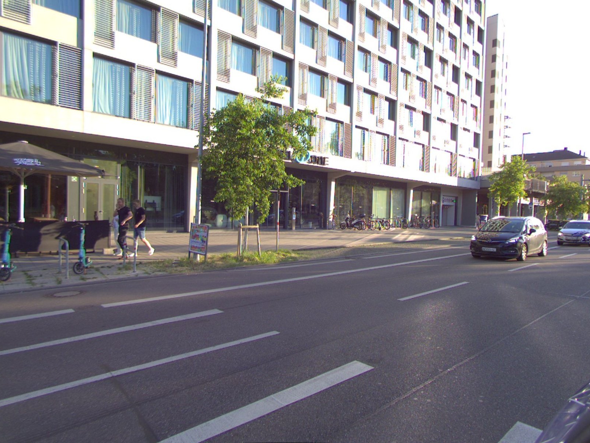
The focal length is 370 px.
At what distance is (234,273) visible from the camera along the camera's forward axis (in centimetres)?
989

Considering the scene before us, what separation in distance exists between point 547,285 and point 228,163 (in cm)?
891

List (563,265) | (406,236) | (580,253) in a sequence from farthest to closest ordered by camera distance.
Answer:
(406,236) → (580,253) → (563,265)

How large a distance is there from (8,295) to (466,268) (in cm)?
1144

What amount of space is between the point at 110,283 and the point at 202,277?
2.10 metres

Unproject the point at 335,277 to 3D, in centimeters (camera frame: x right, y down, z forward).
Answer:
(100, 135, 924)

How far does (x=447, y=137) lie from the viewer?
36109 mm

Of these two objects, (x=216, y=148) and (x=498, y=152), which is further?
(x=498, y=152)

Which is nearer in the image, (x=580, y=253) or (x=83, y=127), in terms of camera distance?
(x=83, y=127)

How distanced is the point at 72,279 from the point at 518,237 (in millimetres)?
14293

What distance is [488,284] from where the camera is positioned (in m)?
8.45

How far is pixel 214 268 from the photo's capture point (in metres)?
10.5

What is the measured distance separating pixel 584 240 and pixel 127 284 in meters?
24.4

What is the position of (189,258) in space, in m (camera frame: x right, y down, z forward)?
(-3.23, 1.09, 11.13)

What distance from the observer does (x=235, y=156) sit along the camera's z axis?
10.8 meters

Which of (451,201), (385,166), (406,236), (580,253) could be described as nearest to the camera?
(580,253)

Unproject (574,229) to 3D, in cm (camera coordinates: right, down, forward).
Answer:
(1643, 43, 2193)

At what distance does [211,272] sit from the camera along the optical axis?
9.94 metres

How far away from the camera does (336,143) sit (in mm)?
26186

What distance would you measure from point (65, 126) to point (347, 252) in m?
12.3

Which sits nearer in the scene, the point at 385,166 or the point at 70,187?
the point at 70,187

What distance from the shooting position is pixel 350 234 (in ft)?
75.1

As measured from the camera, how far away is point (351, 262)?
1241cm
